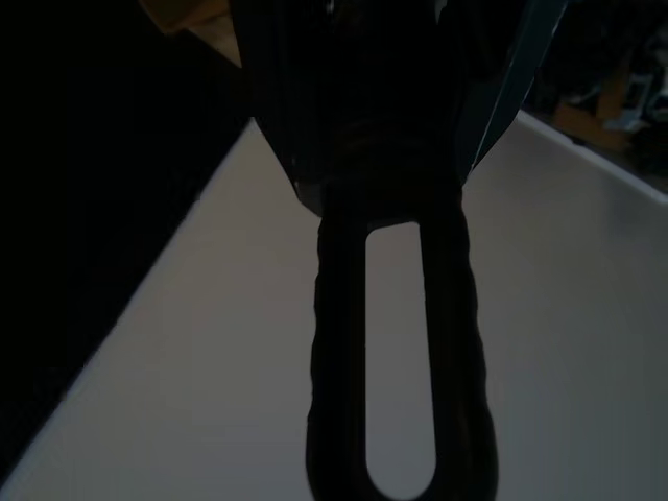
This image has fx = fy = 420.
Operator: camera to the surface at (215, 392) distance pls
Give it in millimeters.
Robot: 256 mm.
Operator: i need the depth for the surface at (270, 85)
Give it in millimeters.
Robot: 63 mm.
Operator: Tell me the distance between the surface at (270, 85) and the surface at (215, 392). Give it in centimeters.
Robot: 23.1 cm.
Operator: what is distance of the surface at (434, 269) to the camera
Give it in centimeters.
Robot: 6.2 cm.
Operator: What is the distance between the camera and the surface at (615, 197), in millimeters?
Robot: 459 mm.
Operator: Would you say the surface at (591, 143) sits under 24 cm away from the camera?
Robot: No.
